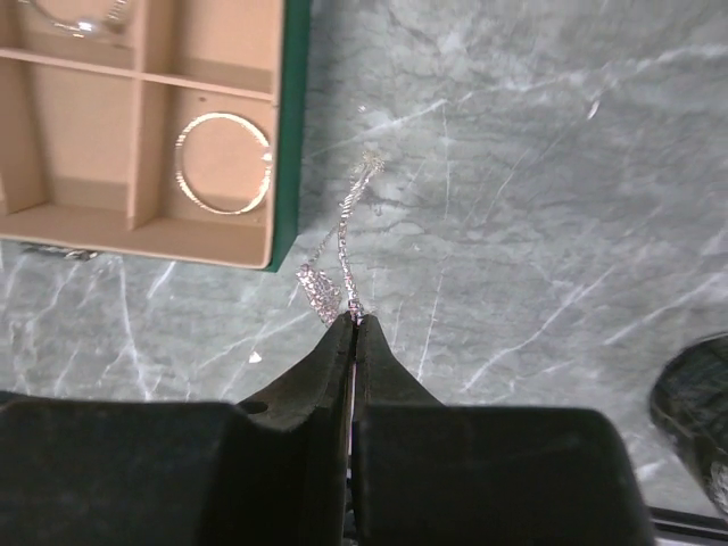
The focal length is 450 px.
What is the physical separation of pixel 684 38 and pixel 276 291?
272 millimetres

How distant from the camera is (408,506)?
0.096ft

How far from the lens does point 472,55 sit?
0.238 metres

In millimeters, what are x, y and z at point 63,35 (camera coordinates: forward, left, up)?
(236, 165, 125)

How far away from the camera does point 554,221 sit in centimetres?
27.3

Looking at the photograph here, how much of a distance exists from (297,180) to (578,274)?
18.6 cm

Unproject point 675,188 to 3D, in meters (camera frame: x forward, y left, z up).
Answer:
(0.264, -0.181, 0.049)

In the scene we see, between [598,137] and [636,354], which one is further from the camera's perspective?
[636,354]

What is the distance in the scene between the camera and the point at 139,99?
215 mm

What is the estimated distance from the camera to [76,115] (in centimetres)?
25.0

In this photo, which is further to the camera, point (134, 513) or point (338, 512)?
point (338, 512)

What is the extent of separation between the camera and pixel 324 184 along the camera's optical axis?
0.873 ft

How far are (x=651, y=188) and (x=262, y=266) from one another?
0.754 feet

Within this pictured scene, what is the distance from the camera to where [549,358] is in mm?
311

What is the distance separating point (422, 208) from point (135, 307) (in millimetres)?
202

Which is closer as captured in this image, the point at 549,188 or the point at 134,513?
the point at 134,513

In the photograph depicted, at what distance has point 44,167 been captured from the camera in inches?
10.17

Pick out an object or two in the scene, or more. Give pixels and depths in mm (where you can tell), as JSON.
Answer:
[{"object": "fine silvery chain", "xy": [342, 239]}, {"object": "sparkly pendant", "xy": [320, 288]}, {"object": "round wire bangle", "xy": [224, 163]}, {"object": "green box", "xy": [297, 114], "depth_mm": 233}]
